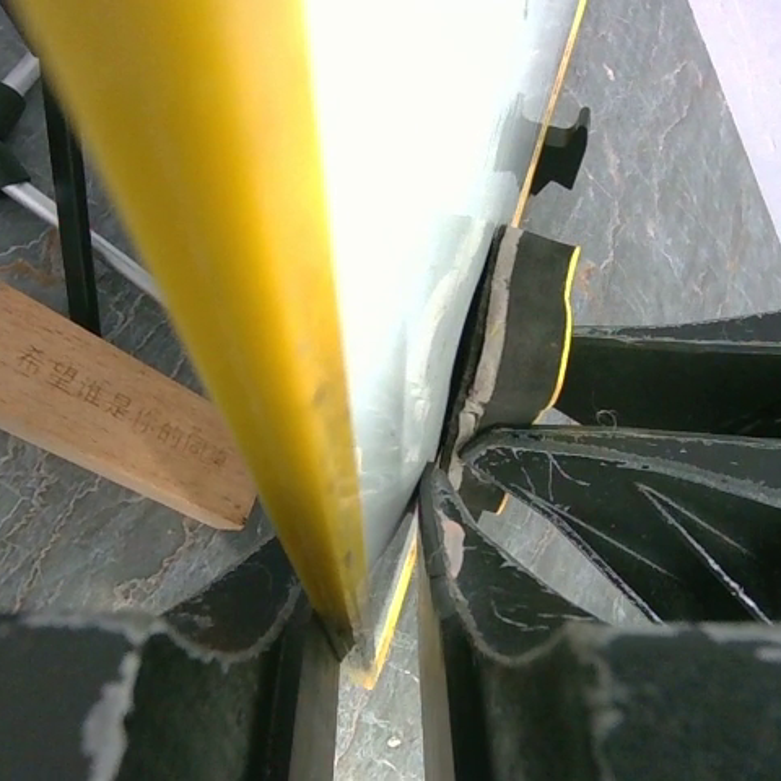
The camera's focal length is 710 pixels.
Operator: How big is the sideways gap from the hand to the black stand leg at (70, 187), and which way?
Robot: Left: 6.4 cm.
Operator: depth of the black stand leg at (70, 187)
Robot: 14.8 cm.
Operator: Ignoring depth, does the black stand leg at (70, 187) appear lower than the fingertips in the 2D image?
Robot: No.
